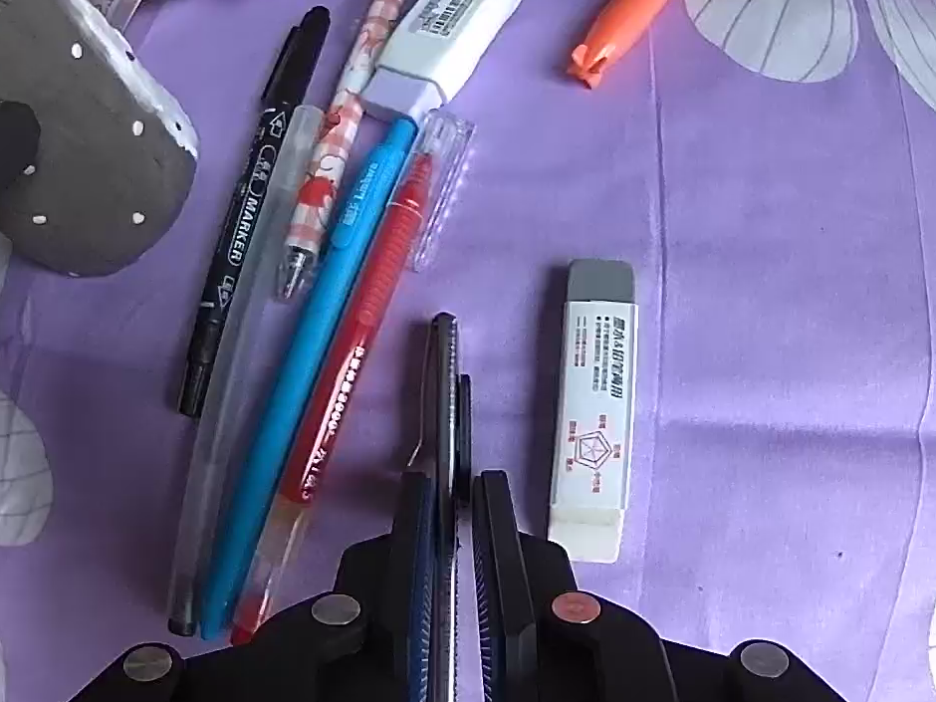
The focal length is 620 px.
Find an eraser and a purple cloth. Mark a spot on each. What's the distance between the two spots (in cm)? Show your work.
Eraser: at (591, 465), depth ≈ 12.0 cm
Purple cloth: at (890, 254), depth ≈ 12.8 cm
Offset across the image ≈ 9.7 cm
Depth offset = 12.8 − 12.0 = 0.8 cm
Distance = √(offset across the image² + depth offset²) = √(9.7² + 0.8²) = 9.7 cm
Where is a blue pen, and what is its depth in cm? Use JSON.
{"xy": [369, 195], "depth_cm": 15.2}
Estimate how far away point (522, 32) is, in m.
0.172
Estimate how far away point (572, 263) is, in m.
0.136
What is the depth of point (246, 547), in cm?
13.3
